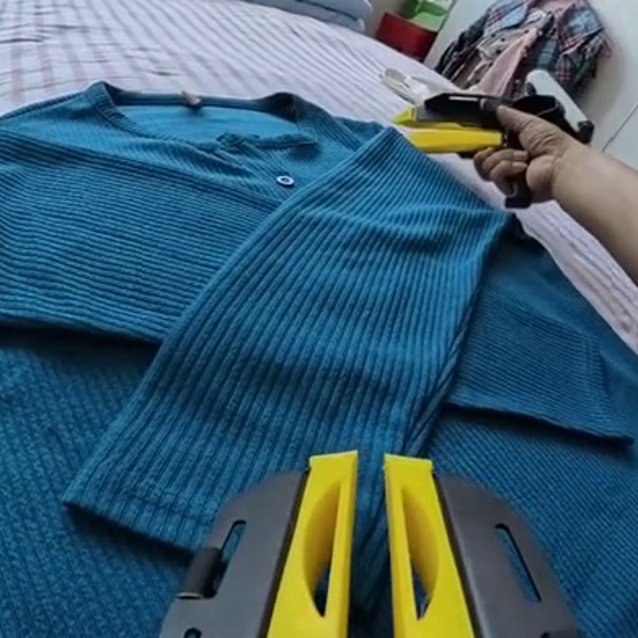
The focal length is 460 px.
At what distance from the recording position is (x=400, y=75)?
1212 mm

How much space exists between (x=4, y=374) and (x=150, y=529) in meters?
0.13

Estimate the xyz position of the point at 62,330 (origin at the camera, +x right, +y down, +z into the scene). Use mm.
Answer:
(-162, -1, 273)

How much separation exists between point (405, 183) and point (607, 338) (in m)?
0.34

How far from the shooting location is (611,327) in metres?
0.56

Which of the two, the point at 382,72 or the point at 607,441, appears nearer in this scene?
the point at 607,441

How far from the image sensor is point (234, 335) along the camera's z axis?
30.3 centimetres

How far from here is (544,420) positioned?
0.35 metres

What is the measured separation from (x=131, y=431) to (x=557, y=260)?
67.9 centimetres

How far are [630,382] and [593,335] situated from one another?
0.08m

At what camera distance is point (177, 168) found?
44.6cm

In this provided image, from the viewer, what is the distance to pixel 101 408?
24.8cm

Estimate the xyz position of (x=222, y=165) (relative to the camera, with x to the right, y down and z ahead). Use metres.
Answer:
(-0.103, -0.169, 0.498)

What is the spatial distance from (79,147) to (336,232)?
0.887ft

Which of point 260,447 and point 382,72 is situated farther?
point 382,72

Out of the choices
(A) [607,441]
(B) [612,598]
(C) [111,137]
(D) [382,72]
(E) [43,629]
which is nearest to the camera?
(E) [43,629]

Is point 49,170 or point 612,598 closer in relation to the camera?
point 612,598

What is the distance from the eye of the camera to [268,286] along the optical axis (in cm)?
35.1

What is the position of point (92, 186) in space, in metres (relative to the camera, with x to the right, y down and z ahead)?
(-0.201, -0.128, 0.394)

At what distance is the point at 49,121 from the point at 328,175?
34.0cm

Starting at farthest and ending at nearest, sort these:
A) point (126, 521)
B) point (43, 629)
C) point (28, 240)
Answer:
point (28, 240) → point (126, 521) → point (43, 629)

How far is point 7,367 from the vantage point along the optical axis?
24.2 centimetres

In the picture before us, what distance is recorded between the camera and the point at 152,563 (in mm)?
189
